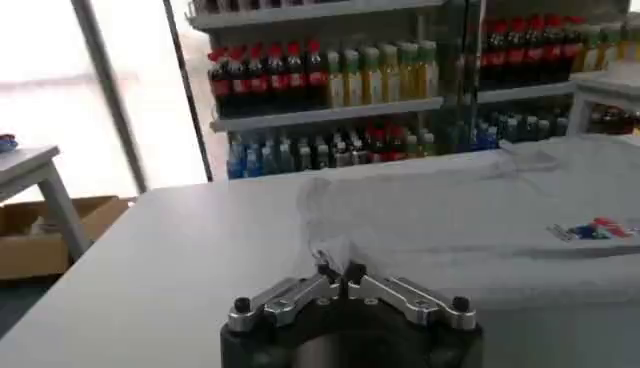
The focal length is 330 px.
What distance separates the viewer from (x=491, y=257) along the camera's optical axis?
312 mm

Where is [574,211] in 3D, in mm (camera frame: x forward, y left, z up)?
(372, -289, -26)

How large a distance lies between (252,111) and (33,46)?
1.372 metres

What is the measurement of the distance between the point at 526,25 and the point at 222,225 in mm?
1401

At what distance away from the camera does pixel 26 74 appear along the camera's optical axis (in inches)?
68.61

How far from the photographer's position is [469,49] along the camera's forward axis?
1.095 m

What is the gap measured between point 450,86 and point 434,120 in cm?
17.8

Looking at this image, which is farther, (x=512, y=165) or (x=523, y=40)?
(x=523, y=40)

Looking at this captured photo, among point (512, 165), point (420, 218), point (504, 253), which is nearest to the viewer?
point (504, 253)

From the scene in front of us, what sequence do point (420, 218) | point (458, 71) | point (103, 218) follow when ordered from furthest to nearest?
point (103, 218)
point (458, 71)
point (420, 218)

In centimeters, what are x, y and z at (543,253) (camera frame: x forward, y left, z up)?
(30.9, -21.0, -6.2)

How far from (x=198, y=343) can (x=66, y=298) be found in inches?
6.52

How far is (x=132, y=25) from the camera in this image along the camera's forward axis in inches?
65.62

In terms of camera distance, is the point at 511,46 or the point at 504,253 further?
the point at 511,46

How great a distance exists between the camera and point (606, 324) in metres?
0.238

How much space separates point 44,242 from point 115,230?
1562 millimetres

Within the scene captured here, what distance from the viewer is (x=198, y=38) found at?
4.855ft

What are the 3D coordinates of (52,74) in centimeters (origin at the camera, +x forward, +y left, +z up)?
(174.9, 143.5, 60.8)

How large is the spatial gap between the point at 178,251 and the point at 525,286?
0.348 metres

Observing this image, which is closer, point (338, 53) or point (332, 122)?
point (338, 53)

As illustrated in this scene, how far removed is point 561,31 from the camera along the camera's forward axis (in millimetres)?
1222

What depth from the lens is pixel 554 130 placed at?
52.79 inches

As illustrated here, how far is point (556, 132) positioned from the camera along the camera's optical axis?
1.345m
